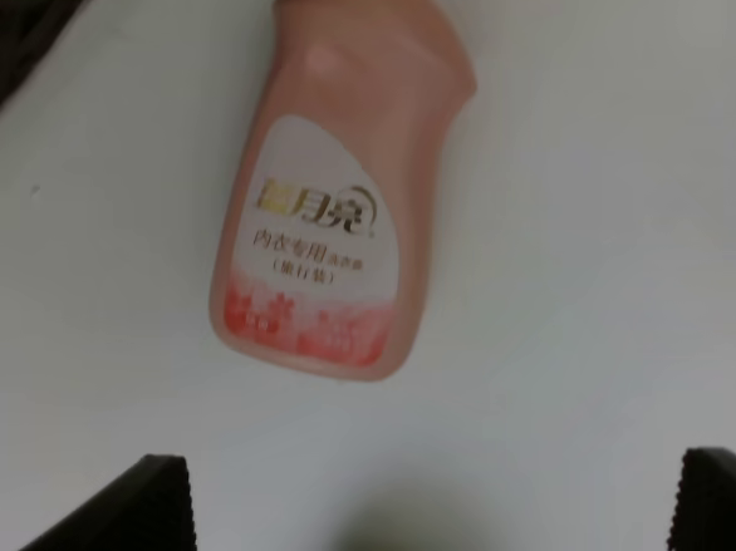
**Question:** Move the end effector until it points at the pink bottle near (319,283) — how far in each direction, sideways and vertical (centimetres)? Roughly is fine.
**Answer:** left by 2cm, then up by 1cm

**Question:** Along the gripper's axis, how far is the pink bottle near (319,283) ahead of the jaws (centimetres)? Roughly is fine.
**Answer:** about 6cm

